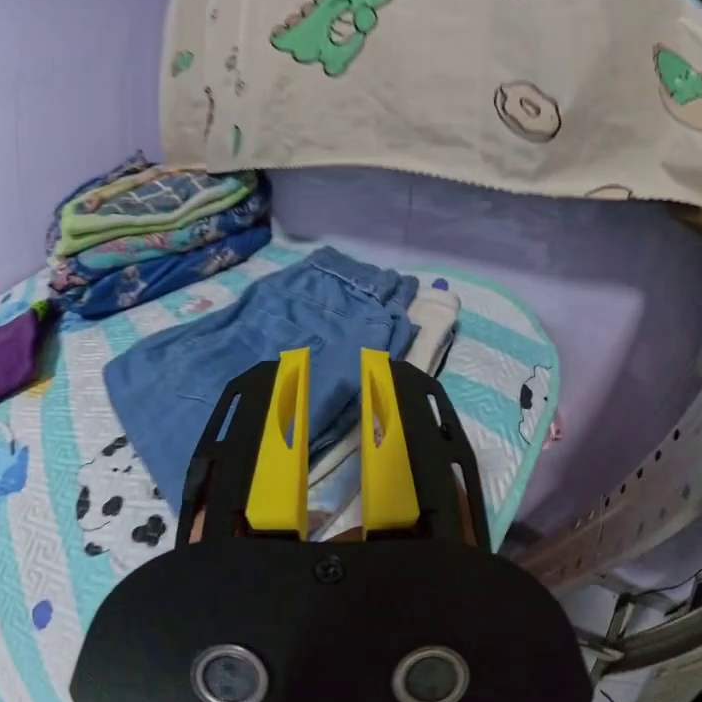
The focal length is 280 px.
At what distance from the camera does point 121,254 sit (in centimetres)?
54.1

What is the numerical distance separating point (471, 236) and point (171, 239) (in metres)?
0.745

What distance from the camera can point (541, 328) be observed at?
51.7cm

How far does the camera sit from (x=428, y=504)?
6.2 cm

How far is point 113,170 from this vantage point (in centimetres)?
97.6

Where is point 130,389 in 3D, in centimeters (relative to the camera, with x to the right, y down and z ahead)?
(-31.4, 5.4, 32.8)

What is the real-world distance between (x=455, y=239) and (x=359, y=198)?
26.1cm

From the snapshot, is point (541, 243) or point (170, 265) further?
point (170, 265)

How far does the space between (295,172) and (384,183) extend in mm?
307

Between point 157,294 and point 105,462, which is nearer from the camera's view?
point 105,462

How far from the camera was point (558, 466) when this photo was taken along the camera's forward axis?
613mm

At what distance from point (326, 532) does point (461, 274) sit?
1.908 feet

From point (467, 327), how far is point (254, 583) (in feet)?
1.802

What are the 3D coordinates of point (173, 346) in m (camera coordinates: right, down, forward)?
(-0.271, -0.008, 0.383)

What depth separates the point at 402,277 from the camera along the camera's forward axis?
524 millimetres

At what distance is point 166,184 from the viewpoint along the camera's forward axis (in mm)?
724

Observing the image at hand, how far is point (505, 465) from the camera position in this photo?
1.083 ft

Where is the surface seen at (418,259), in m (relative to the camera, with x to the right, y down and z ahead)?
(0.166, -0.222, 0.663)

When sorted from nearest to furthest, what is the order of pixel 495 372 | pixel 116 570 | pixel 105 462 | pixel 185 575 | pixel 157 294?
pixel 185 575, pixel 116 570, pixel 105 462, pixel 495 372, pixel 157 294

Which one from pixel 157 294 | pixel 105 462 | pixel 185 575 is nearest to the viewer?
pixel 185 575

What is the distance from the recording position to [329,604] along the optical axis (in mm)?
39

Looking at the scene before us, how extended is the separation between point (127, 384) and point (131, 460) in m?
0.111

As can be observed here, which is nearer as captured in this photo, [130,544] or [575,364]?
[130,544]
